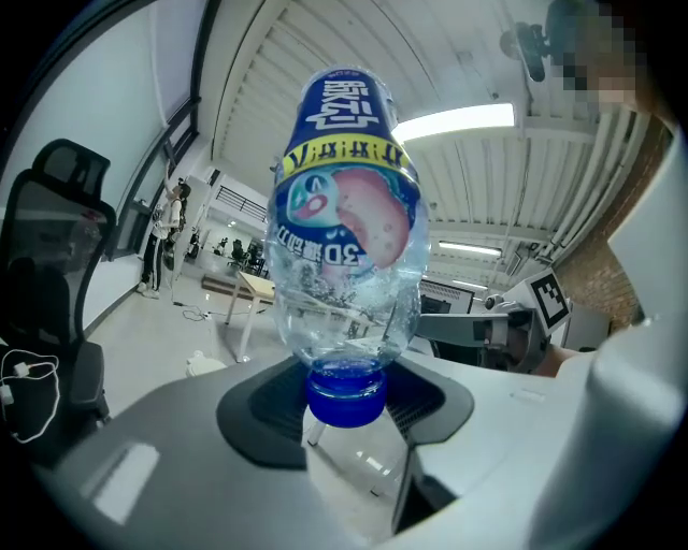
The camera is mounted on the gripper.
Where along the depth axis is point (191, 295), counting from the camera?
2134 mm
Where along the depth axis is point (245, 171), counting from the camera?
3205 mm
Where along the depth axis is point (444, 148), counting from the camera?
1424 mm
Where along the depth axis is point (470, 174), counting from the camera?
1578 mm
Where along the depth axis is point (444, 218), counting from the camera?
2728 mm
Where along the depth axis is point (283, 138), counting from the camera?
2009 mm
